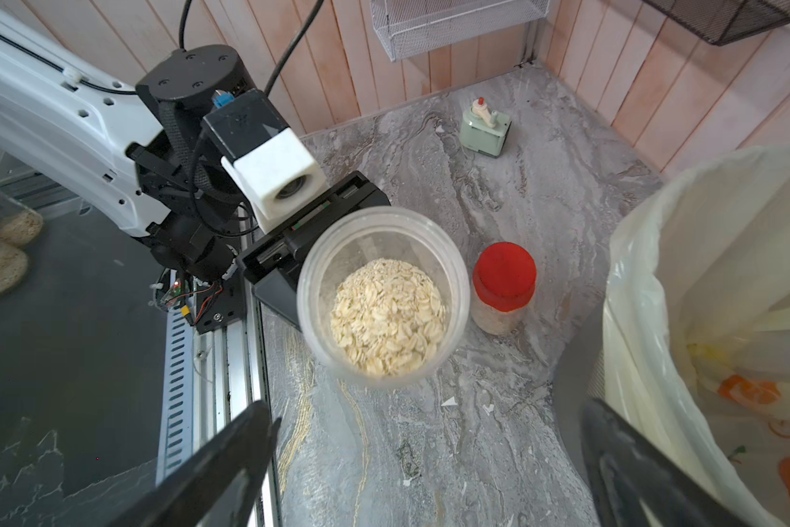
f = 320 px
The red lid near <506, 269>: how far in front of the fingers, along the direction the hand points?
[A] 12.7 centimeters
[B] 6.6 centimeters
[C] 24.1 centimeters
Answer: [C]
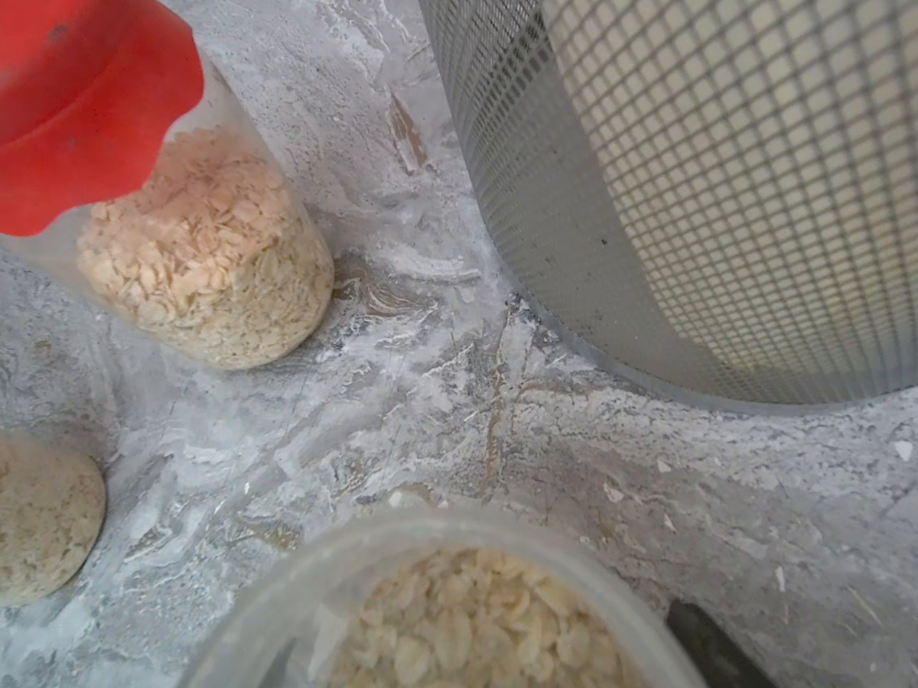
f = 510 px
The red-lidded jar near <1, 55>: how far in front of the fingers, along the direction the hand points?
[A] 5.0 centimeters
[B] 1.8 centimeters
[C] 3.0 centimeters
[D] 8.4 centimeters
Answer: [A]
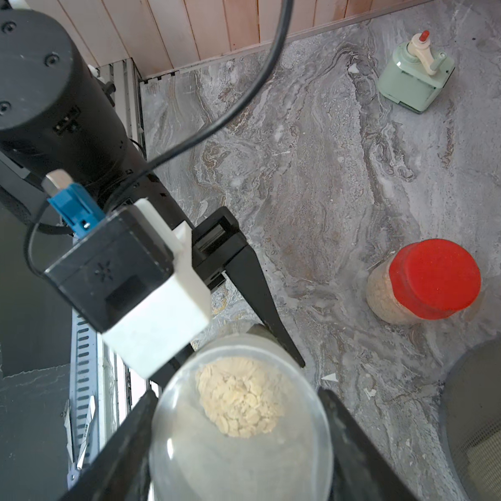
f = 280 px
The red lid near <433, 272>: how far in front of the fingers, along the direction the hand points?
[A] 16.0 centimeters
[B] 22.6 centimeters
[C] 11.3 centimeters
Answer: [A]
